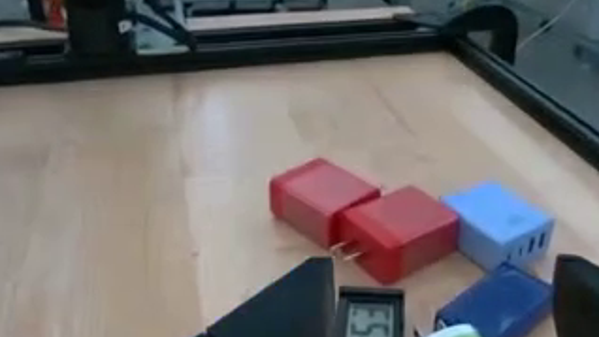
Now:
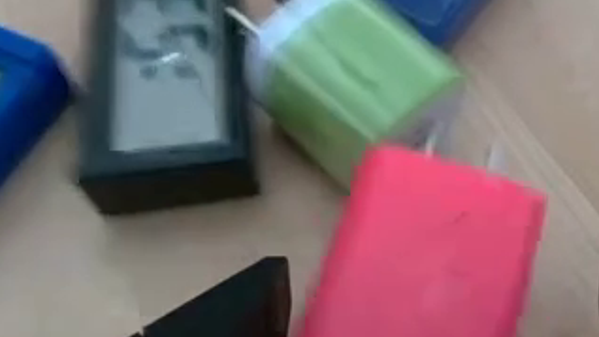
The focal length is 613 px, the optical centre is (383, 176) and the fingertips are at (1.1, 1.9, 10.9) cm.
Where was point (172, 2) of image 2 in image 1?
[375, 312]
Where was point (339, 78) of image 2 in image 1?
out of view
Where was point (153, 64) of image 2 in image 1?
out of view
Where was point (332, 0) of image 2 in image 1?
[460, 333]
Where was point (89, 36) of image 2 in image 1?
[337, 321]
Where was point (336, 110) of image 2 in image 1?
out of view
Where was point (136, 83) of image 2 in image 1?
out of view
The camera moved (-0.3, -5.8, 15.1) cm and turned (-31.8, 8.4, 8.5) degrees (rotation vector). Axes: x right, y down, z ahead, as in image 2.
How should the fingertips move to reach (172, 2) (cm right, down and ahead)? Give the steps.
In image 1: (375, 312)
Lens distortion: small
Corrected for the turn = (375, 312) rotated by (31.8, -8.4, -8.5) degrees = (275, -31)
Shift in x = 275 - 172 = 103 px
Pixels from centre = 275 - 383 = -108 px
Depth = (focal length * move right - pixels from centre * move ahead) / shift = (613 * (-0.3) - (-108) * 15.1) / 103 = (-183.9 - (-1630.8)) / 103 = 1446.9 / 103 = 14.0 cm
Right of the camera = (x - centre x) * depth / focal length = (172 - 383) * 14.0 / 613 = -4.8 cm
Down from the camera = (y - centre y) * depth / focal length = (2 - 176) * 14.0 / 613 = -4.0 cm
From the fingertips = (right, down, depth) - fingertips = (-4.8, -4.0, 14.0) - (1.1, 1.9, 10.9) = (-5.9, -5.9, 3.1) cm
Is that point where the fingertips would close? no
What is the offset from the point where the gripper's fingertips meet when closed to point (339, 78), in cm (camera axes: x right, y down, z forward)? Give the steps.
In image 1: out of view, so can't triangulate
Estimated depth ~ 11.2 cm
Right of the camera = (x - centre x) * depth / focal length = (339 - 383) * 11.2 / 613 = -0.8 cm
Down from the camera = (y - centre y) * depth / focal length = (78 - 176) * 11.2 / 613 = -1.8 cm
From the fingertips = (right, down, depth) - fingertips = (-0.8, -1.8, 11.2) - (1.1, 1.9, 10.9) = (-1.9, -3.7, 0.3) cm
Is that point where the fingertips would close? no
